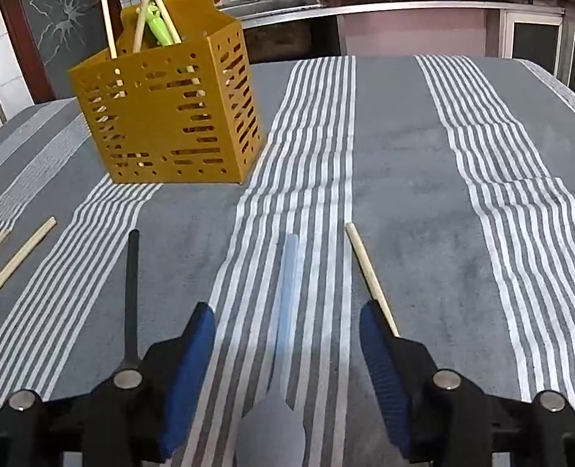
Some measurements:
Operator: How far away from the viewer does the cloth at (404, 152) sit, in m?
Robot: ~0.308m
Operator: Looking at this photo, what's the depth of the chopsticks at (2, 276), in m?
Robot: ~0.270m
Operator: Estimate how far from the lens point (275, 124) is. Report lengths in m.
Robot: ~0.387m
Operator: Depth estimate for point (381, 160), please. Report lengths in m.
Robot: ~0.304m
